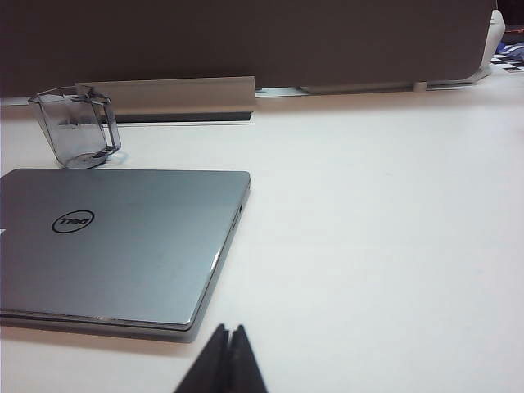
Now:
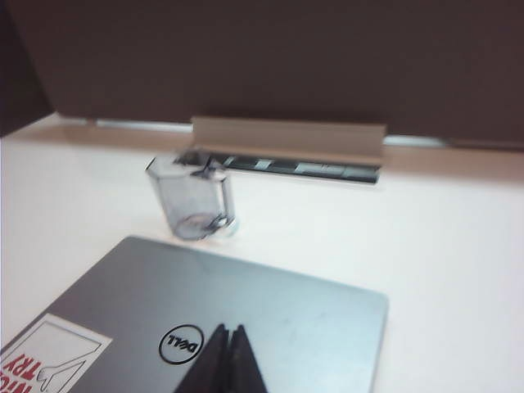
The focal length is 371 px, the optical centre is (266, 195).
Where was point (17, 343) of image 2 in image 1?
out of view
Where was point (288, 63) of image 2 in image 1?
[162, 25]
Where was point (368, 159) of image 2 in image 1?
[241, 107]
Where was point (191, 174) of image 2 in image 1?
[72, 99]
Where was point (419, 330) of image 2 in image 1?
[272, 192]
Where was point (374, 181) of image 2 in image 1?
[247, 119]
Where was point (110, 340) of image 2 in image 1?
[3, 230]
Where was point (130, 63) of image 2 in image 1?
[6, 35]
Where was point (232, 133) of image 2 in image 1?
[117, 95]
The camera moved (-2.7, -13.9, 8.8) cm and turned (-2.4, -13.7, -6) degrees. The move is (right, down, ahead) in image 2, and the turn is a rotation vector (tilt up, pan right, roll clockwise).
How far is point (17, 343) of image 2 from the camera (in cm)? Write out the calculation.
In image 1: out of view, so can't triangulate
Depth by eye ≈ 35.2 cm
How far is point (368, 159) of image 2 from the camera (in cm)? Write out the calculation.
In image 1: (241, 107)
Lens distortion: small
Corrected for the turn = (241, 107) rotated by (2.4, 13.7, 6) degrees = (341, 91)
Disparity in y = 91 - 159 = -68 px
Pixels from centre = 91 - 195 = -104 px
Depth = (focal length * move down - pixels from centre * move ahead) / disparity = (371 * (-13.9) - (-104) * 8.8) / (-68) = (-5156.9 - (-915.2)) / (-68) = -4241.7 / (-68) = 62.4 cm
